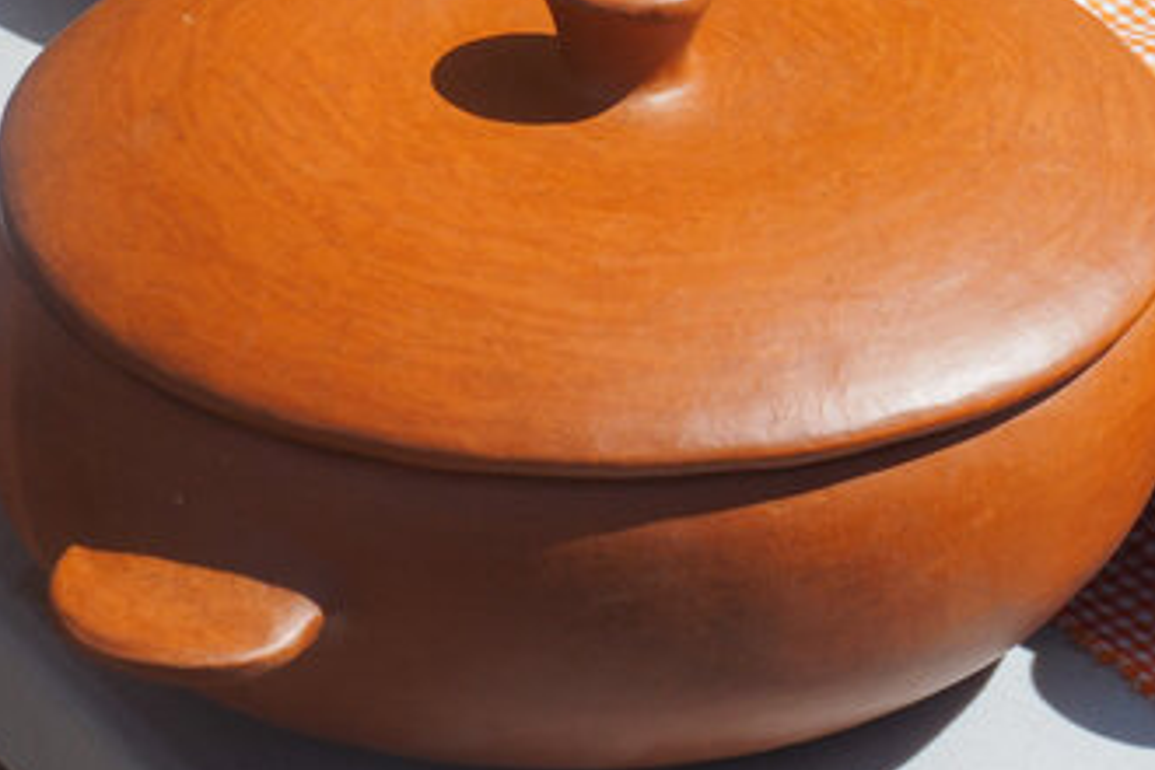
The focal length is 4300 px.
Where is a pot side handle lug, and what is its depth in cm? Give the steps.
Pixel: (180, 617)
Edge pixels: (54, 593), (313, 642)
Size in the image = sqrt((313 - 54)^2 + (642 - 593)^2) = 264 px
True size ≈ 6.8 cm
Depth = focal length * true size / size in the image = 4300 * 6.8 / 264 = 110.8 cm
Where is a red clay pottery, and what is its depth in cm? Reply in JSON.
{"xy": [579, 316], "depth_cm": 110.7}
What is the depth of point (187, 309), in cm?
111.1
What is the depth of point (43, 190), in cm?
115.0
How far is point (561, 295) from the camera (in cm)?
111.1
